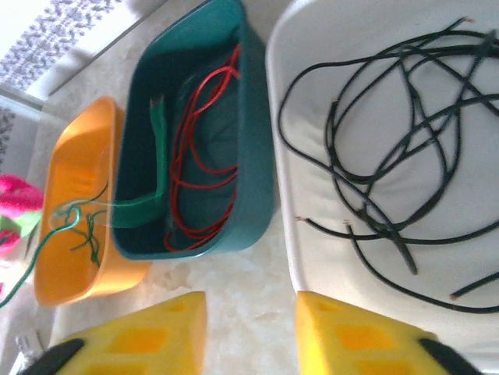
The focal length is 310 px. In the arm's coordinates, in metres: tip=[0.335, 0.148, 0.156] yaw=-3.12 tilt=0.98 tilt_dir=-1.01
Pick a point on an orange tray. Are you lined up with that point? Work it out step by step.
Orange tray: at (77, 156)
Going straight down, the gripper lands at: (381, 302)
Error right in the image ≈ -0.384 m
Error up in the image ≈ 0.199 m
Image right, in the arm's axes = (cos(yaw), sin(yaw)) = (cos(-3.12), sin(-3.12)) = (-1.000, -0.022)
Image up, in the arm's axes = (-sin(yaw), cos(yaw)) = (0.022, -1.000)
Move = error right * image right + error up * image up = -0.384 * (-1.000, -0.022) + 0.199 * (0.022, -1.000) = (0.388, -0.191) m
Target = tip + move = (0.335, 0.148) + (0.388, -0.191) = (0.723, -0.043) m
Length of the move = sqrt(0.388^2 + (-0.191)^2) = 0.432 m
Lined up (within 0.02 m)? 0.432 >= 0.02, so no
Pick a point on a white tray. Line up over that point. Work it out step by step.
White tray: at (284, 194)
Going straight down, the gripper lands at: (381, 302)
Error right in the image ≈ -0.031 m
Error up in the image ≈ 0.063 m
Image right, in the arm's axes = (cos(yaw), sin(yaw)) = (cos(-3.12), sin(-3.12)) = (-1.000, -0.022)
Image up, in the arm's axes = (-sin(yaw), cos(yaw)) = (0.022, -1.000)
Move = error right * image right + error up * image up = -0.031 * (-1.000, -0.022) + 0.063 * (0.022, -1.000) = (0.032, -0.062) m
Target = tip + move = (0.335, 0.148) + (0.032, -0.062) = (0.367, 0.086) m
Length of the move = sqrt(0.032^2 + (-0.062)^2) = 0.070 m
Already lined up (within 0.02 m)? 0.070 >= 0.02, so no
